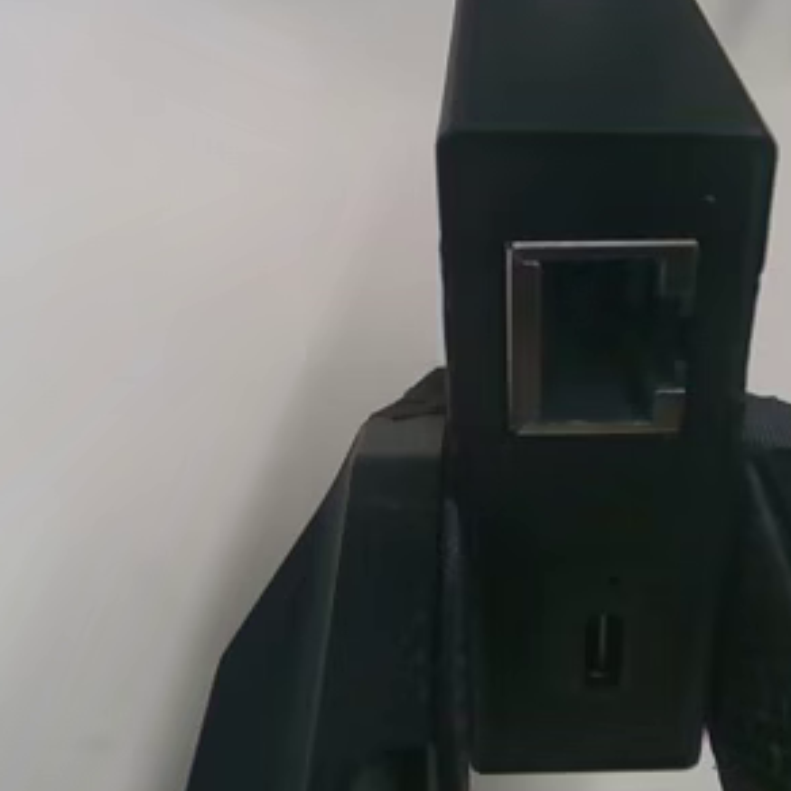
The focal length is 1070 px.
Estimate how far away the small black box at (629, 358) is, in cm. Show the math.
Actual size ≈ 2.0 cm
Edge pixels: (448, 358), (746, 358)
Size in the image = 746 − 448 = 298 px
Distance from the camera = focal length × actual size ÷ size in the image = 1070 × 2.0 ÷ 298 = 7.2 cm
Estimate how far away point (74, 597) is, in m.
0.149
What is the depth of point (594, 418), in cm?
7.1
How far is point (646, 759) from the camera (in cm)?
8.4
